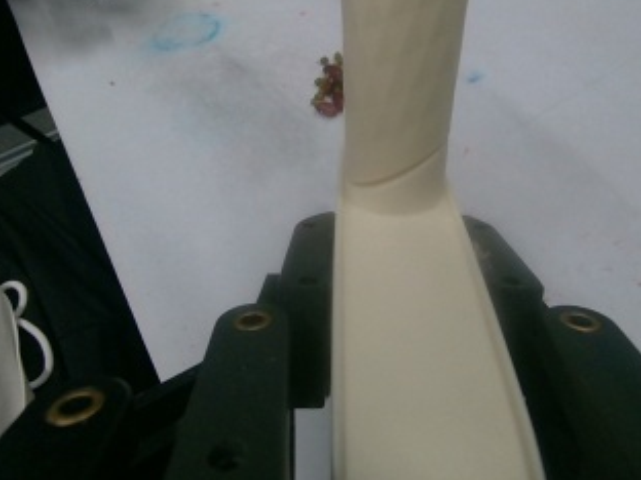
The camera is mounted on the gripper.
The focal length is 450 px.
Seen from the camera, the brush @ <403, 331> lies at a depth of 0.076 m.
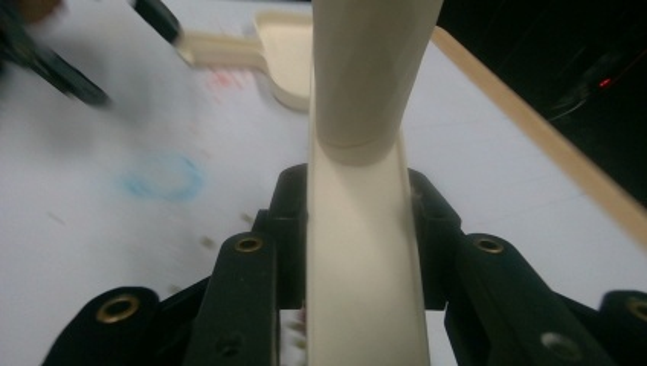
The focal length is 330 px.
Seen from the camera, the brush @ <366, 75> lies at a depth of 0.076 m.
